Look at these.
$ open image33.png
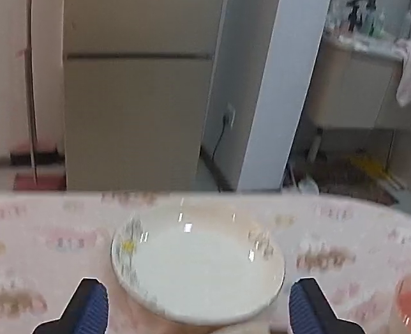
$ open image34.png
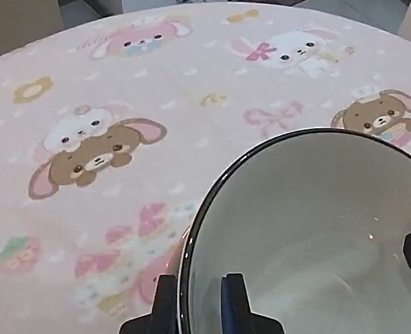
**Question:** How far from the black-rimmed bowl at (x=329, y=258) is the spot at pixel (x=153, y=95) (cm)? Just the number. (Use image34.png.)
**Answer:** 18.5

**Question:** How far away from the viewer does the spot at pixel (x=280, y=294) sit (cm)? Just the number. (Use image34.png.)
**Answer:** 14.5

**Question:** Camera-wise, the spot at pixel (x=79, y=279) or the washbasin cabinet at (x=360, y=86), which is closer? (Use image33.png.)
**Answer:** spot at pixel (x=79, y=279)

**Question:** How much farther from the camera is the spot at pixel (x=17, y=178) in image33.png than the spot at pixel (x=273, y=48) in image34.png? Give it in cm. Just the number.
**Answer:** 134.7

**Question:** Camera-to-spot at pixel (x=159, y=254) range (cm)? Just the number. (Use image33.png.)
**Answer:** 47.6

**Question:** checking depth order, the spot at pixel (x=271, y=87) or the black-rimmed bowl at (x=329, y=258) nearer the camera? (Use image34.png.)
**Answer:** black-rimmed bowl at (x=329, y=258)

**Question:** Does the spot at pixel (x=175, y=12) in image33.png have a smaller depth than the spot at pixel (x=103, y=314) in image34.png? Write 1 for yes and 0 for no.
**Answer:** 0

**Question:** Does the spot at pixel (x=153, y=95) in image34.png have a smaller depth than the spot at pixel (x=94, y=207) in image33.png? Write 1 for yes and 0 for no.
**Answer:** 1

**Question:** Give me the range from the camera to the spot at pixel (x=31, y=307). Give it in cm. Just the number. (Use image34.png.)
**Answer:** 19.2

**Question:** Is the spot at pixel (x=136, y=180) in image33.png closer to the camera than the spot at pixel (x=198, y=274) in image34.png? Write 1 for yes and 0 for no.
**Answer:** 0

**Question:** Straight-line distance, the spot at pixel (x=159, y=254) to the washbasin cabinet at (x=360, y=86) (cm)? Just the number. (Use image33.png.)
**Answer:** 153.9

